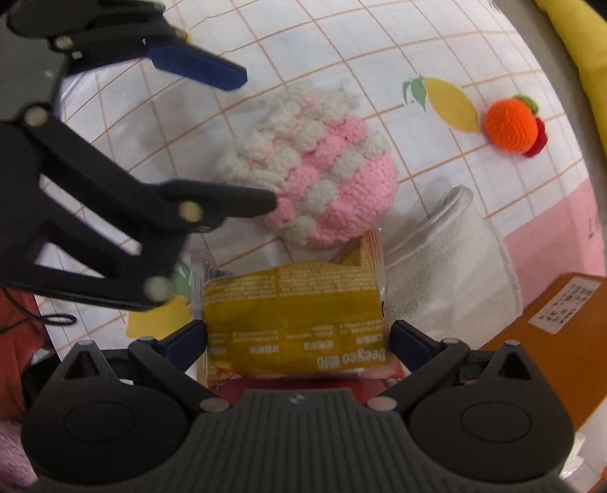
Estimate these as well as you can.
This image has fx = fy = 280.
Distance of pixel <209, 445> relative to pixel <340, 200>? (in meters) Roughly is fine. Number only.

0.13

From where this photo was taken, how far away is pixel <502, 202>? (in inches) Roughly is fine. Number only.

7

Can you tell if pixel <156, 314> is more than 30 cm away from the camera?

No.

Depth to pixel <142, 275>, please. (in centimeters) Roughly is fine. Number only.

7

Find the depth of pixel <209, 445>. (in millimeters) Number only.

42

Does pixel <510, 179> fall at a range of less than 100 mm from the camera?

No.

